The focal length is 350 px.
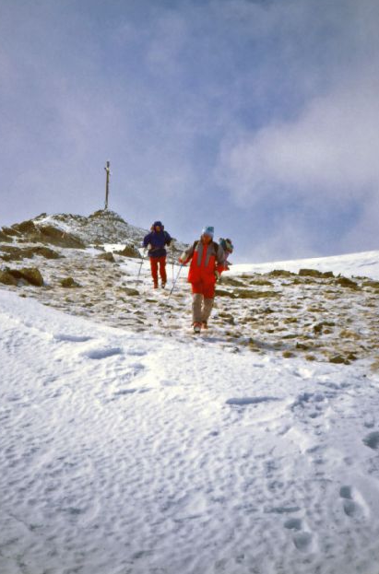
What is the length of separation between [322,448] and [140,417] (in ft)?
4.91

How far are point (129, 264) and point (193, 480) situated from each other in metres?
15.2

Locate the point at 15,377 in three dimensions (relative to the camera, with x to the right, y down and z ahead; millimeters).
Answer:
(-1917, 989, 3778)

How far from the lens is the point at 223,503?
2.23m

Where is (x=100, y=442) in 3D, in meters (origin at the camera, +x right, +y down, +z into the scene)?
(-0.71, 1.23, 2.80)

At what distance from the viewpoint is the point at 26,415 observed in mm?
3117

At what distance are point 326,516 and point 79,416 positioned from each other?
2059 mm

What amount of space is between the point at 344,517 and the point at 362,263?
16.9 meters

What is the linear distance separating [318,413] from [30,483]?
238 centimetres

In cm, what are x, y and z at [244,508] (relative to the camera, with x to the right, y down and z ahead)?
(33, 134, 221)

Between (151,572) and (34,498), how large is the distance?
2.90 ft

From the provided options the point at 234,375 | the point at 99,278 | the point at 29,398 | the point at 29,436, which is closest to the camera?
the point at 29,436

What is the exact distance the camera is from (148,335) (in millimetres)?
5660

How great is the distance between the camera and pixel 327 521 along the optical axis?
2.12 meters

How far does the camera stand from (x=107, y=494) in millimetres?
2263

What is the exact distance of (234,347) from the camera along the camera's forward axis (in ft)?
18.3

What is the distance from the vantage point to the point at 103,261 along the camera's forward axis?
16.5 m

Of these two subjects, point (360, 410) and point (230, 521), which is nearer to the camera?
point (230, 521)

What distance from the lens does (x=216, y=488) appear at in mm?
2358

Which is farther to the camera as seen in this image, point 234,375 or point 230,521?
point 234,375

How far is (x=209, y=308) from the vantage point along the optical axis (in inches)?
258

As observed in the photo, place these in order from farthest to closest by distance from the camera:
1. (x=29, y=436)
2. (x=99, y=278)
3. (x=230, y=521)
1. (x=99, y=278)
2. (x=29, y=436)
3. (x=230, y=521)
